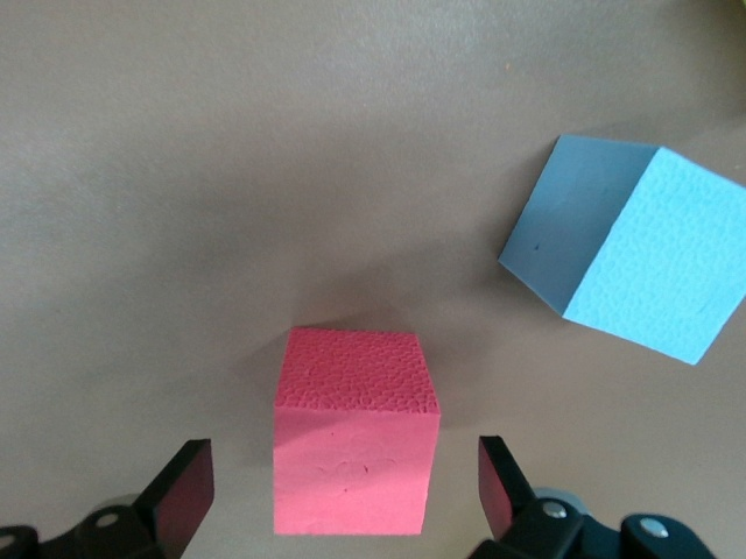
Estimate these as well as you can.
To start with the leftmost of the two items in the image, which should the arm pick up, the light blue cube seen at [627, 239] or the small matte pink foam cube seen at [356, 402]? the small matte pink foam cube
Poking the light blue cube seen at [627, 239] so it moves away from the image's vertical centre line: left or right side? left
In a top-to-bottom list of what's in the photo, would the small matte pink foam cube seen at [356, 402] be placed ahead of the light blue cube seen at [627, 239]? no
